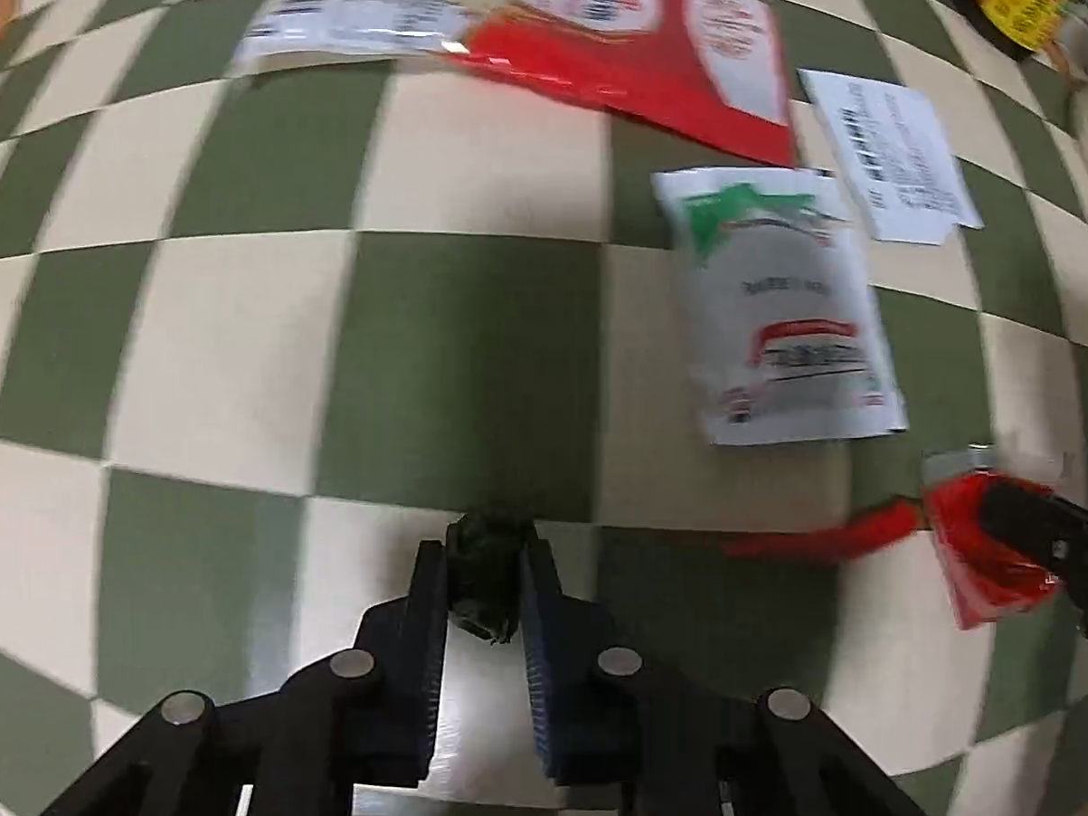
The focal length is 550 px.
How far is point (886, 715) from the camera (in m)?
0.13
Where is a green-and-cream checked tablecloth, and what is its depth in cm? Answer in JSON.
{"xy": [222, 351], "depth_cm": 16.0}
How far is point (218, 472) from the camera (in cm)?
15.1
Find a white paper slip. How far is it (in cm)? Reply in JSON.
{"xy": [894, 155], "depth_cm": 17.6}
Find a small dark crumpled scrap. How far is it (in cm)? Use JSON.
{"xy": [487, 587], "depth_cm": 11.5}
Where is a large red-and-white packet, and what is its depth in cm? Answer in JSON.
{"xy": [565, 24], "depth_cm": 19.3}
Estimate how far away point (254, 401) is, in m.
0.16
